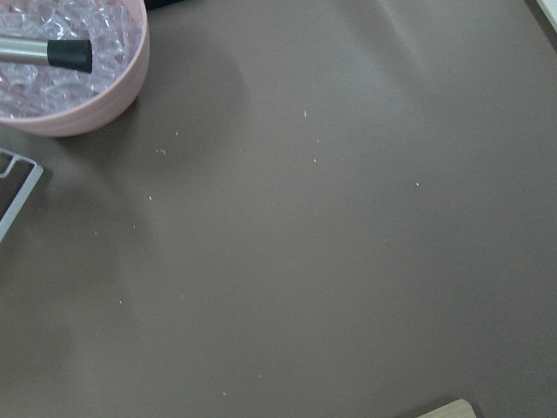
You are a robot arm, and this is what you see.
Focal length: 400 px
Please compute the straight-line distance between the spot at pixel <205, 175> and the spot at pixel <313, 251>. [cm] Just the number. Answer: 14.1
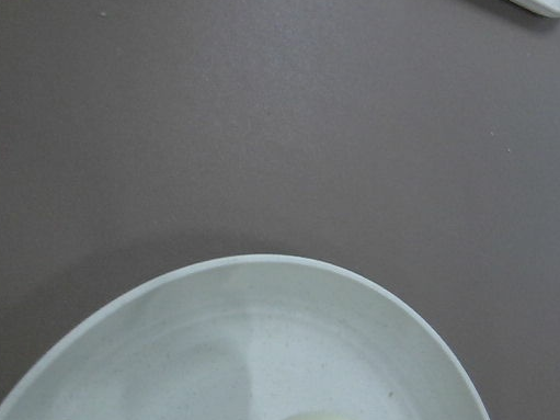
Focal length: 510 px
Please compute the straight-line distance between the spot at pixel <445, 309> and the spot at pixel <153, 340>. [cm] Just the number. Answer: 14.1
